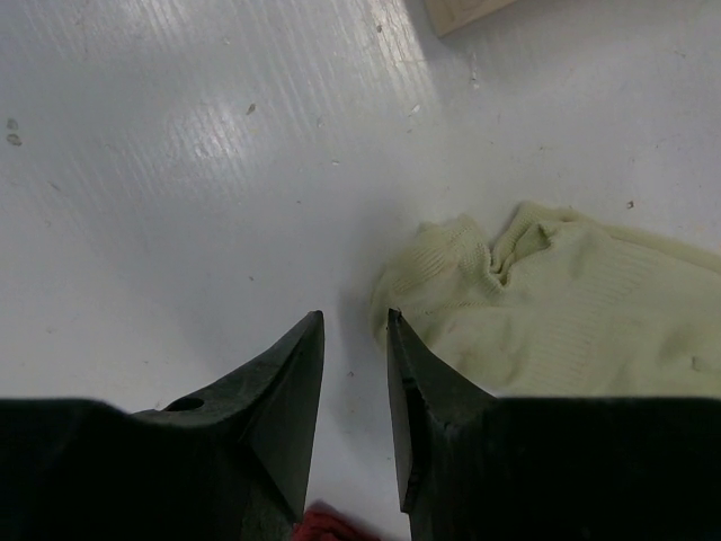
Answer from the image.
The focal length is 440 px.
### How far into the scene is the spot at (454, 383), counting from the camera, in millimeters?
88 mm

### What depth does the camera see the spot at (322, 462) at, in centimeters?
19.4 cm

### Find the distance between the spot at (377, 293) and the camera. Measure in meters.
0.169 m

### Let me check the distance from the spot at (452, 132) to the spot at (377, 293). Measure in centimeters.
6.4 cm

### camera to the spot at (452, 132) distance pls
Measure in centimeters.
15.6 cm

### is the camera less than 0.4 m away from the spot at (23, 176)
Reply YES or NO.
YES

